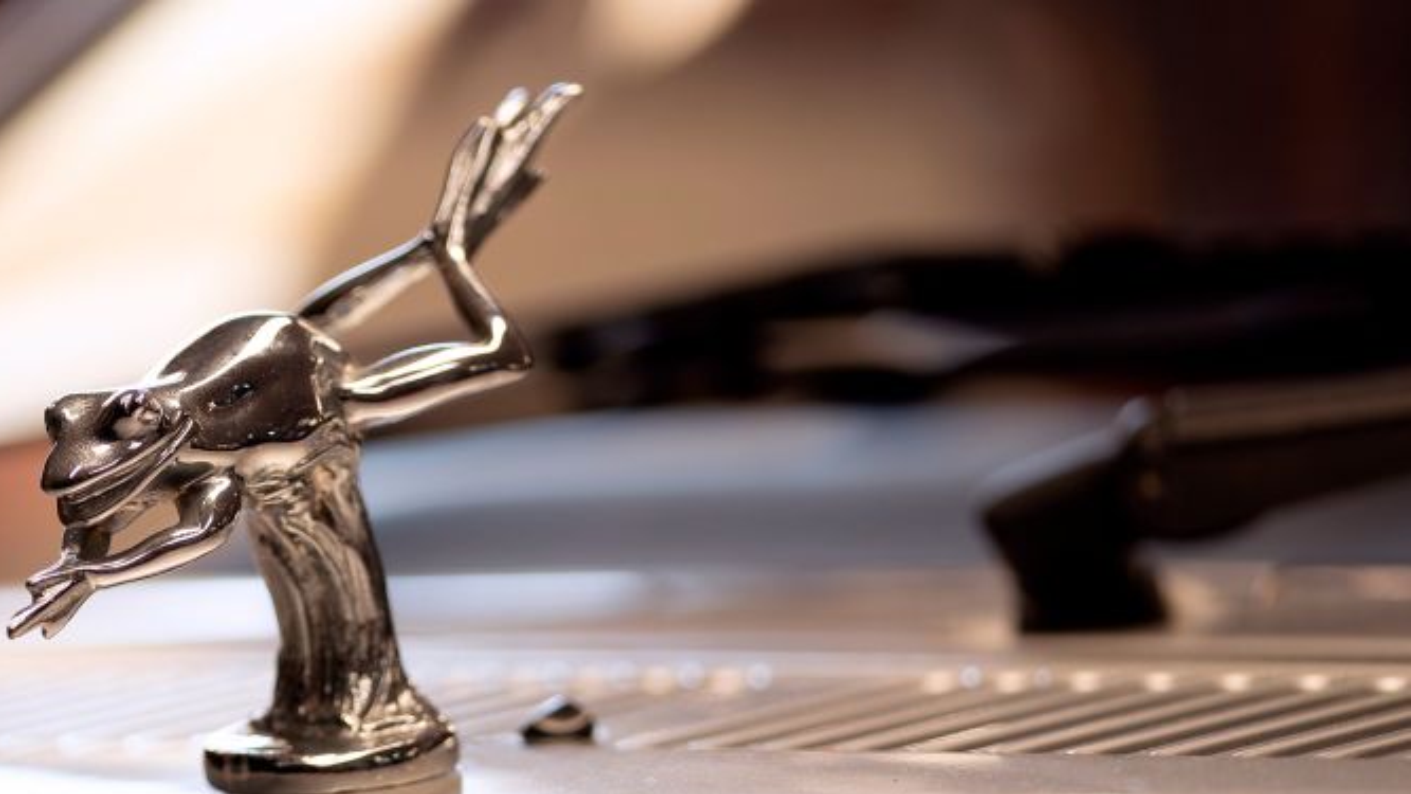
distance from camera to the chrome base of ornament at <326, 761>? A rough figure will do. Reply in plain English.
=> The camera sees the chrome base of ornament at <326, 761> at a depth of 23 in.
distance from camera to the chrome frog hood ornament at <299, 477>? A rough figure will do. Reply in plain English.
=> The camera sees the chrome frog hood ornament at <299, 477> at a depth of 22 in.
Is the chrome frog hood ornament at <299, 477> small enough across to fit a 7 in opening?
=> Yes.
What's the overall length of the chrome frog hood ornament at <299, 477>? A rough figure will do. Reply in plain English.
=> The longest measurement of the chrome frog hood ornament at <299, 477> is around 5 in.
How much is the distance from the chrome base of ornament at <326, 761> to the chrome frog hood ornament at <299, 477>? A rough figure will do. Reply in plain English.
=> distance from the chrome base of ornament at <326, 761> to the chrome frog hood ornament at <299, 477> is roughly 2 in
